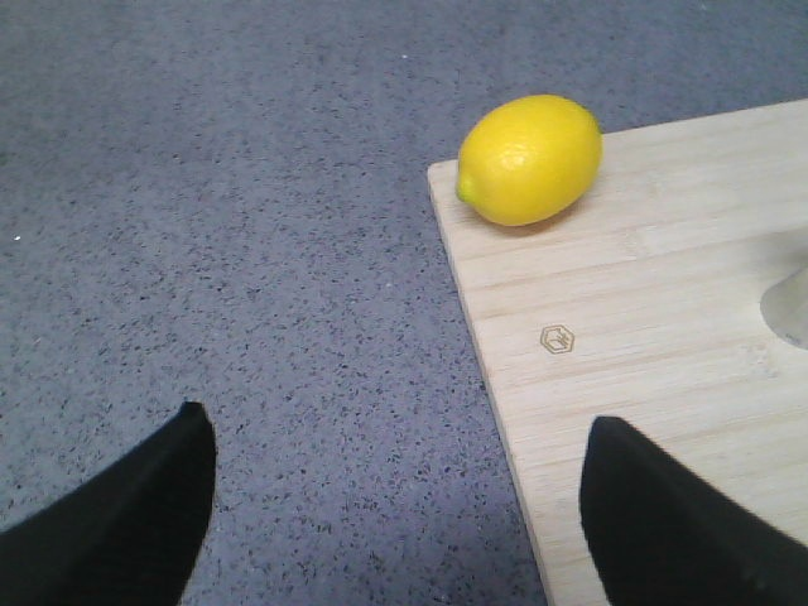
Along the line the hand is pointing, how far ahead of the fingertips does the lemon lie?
22.0 centimetres
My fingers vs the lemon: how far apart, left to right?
6.6 centimetres right
